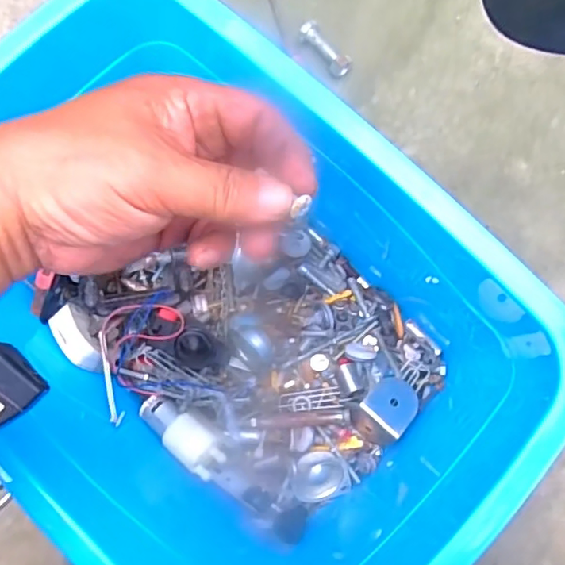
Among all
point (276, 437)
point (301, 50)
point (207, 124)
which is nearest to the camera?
point (207, 124)

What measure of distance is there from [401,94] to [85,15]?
1.015ft

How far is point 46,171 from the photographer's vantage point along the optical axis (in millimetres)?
204

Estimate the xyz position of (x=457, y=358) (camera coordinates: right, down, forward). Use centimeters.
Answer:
(15.2, 6.6, 48.0)

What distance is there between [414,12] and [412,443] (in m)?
0.417

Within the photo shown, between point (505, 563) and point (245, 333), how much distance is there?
0.297m

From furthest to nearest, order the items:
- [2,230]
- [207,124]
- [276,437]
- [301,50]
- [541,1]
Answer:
[301,50] → [276,437] → [541,1] → [207,124] → [2,230]

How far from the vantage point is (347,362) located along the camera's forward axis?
48.5cm

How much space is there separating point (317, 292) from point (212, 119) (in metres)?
0.278

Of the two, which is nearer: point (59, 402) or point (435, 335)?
point (59, 402)

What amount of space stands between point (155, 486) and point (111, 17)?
351 millimetres

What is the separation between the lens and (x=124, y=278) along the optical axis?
0.489 metres

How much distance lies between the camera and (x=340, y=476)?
1.542 feet

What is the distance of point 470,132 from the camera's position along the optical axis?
526mm

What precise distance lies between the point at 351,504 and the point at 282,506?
0.194 feet

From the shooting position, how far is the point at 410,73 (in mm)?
543

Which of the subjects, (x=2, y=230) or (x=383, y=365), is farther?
(x=383, y=365)

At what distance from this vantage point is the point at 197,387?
17.23 inches

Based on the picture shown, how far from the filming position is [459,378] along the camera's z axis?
0.478m

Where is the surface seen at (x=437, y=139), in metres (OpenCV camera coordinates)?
(0.148, -0.137, 0.527)

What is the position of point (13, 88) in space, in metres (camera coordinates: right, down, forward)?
(-0.172, -0.124, 0.353)

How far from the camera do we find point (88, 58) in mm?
371

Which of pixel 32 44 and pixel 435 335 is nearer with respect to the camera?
pixel 32 44
